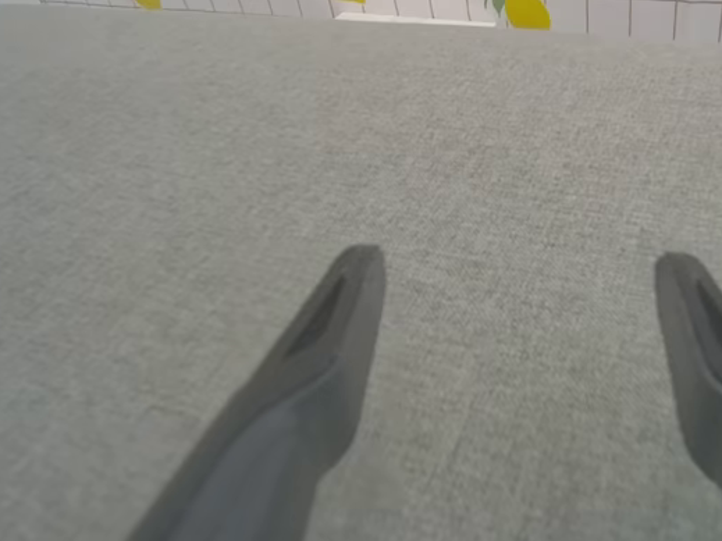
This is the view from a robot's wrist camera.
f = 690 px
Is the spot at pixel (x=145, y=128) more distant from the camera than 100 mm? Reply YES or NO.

YES

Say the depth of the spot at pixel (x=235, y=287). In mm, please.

167 mm

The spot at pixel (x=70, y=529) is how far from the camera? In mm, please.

127 mm

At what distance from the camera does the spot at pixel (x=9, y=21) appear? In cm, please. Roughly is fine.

39 cm

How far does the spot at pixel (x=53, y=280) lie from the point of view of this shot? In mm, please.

184 mm

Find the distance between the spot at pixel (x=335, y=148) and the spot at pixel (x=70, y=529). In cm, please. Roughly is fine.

12 cm

